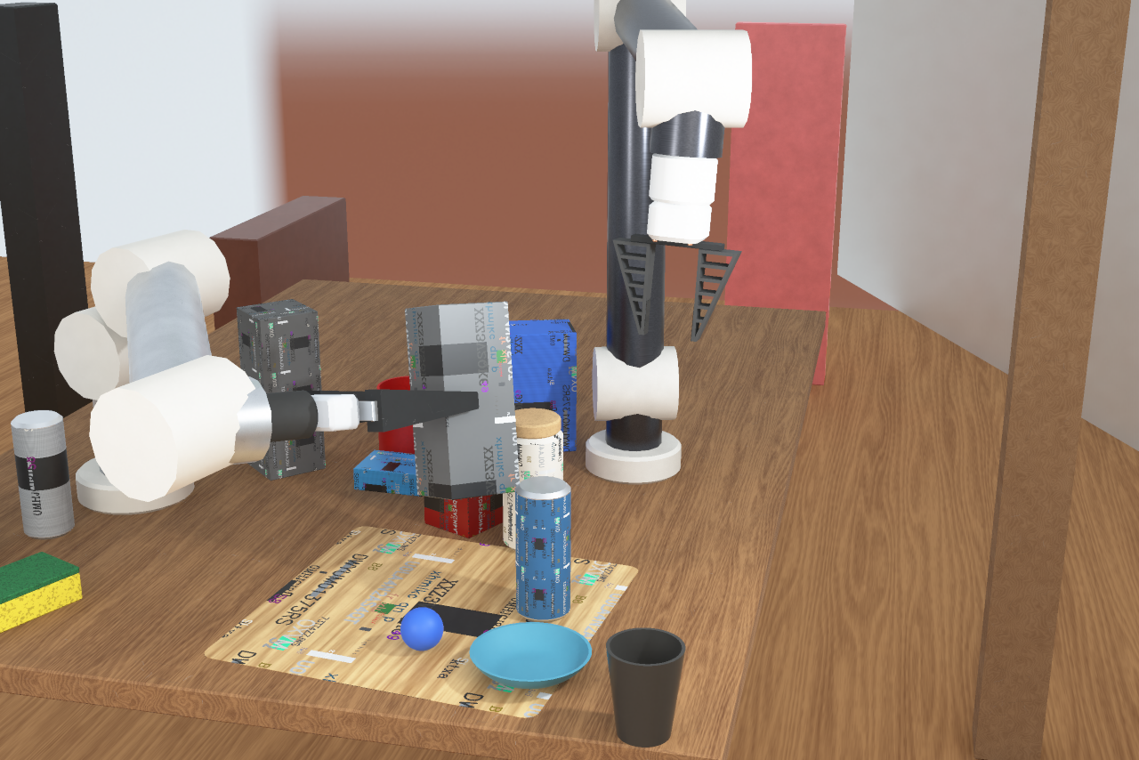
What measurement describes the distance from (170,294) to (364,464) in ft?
1.19

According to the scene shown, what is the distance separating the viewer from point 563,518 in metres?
1.35

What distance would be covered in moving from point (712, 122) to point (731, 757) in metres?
1.68

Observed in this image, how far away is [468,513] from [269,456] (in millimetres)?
302

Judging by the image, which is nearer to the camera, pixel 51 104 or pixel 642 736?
pixel 642 736

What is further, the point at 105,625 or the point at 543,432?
the point at 543,432

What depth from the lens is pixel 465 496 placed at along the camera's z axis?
139.4 centimetres

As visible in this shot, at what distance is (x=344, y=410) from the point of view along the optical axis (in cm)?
130.3

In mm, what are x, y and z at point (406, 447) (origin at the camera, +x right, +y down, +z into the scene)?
(-201, 83, 1760)

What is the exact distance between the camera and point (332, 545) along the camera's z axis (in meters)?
1.55

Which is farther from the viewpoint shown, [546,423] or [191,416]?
[546,423]

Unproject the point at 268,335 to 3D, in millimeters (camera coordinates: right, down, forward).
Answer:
(-353, -53, 1679)

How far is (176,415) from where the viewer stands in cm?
118.8

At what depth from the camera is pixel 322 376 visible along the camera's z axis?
2126mm

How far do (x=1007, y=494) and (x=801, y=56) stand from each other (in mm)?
2373

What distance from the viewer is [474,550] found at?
154.0 centimetres

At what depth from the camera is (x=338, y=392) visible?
139.6 centimetres
